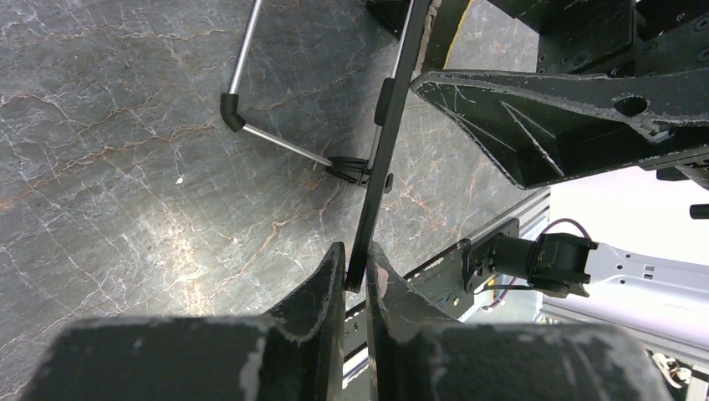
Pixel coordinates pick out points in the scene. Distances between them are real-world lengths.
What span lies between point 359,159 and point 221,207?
13.9 centimetres

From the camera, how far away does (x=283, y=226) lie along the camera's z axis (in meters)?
0.29

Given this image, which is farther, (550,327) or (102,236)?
(102,236)

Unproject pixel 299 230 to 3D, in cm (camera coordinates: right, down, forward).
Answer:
(-5.1, 2.4, 30.3)

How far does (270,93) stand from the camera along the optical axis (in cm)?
26.6

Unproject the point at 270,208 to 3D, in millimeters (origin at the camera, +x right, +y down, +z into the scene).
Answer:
(-69, 5, 279)

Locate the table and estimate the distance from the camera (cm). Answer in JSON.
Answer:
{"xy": [164, 238], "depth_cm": 22.5}

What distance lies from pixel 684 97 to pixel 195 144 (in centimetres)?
24.1

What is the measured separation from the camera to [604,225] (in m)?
0.75

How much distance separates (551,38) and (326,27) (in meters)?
0.17

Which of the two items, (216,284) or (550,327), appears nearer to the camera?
(550,327)

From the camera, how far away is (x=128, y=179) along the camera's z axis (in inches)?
8.12

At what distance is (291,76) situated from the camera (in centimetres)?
27.7

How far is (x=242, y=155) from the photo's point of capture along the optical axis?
25.6cm

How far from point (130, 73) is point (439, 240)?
14.88 inches

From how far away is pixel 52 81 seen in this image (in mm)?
177

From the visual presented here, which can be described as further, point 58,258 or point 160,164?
point 160,164

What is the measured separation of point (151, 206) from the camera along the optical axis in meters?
0.22
